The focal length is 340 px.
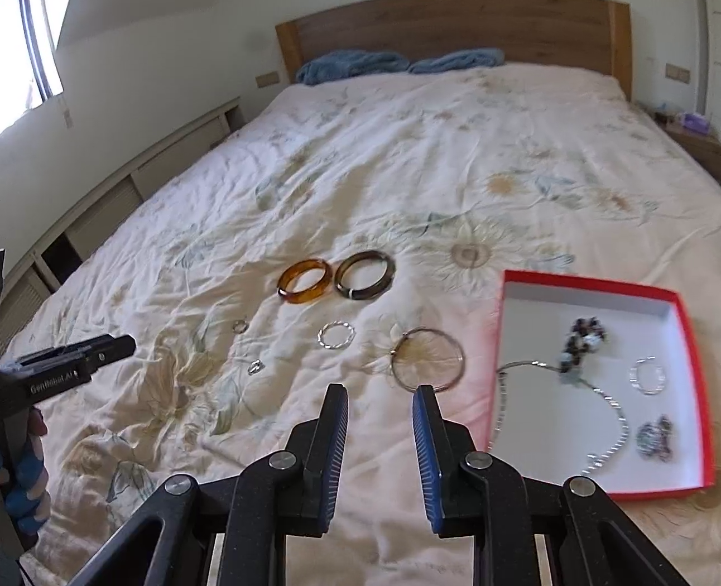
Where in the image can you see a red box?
(589, 281)

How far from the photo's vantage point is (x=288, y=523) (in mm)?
63

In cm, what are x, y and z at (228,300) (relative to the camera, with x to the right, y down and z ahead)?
(-17.5, 0.9, 43.3)

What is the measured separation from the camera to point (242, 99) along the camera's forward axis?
6.421 ft

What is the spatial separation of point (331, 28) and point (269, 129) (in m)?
0.869

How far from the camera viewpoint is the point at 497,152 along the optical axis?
0.623 m

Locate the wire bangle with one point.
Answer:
(462, 360)

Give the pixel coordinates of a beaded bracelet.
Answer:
(583, 345)

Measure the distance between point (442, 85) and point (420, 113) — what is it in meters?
0.307

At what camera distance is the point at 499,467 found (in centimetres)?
7.1

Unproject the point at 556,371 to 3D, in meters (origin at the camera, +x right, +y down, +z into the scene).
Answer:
(0.177, 0.070, 0.270)

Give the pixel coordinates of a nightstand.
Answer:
(701, 147)

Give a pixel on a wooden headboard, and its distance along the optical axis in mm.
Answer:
(455, 27), 1259 mm

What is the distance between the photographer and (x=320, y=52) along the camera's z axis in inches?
61.44

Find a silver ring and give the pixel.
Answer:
(649, 376)

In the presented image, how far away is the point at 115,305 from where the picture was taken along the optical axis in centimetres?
52.2

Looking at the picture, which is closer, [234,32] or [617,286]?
[617,286]

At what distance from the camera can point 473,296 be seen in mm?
358

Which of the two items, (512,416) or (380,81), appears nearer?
(512,416)

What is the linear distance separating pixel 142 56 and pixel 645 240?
2.132 metres

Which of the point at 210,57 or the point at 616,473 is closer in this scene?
the point at 616,473

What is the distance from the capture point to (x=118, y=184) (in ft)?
4.341

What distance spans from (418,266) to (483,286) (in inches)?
3.22
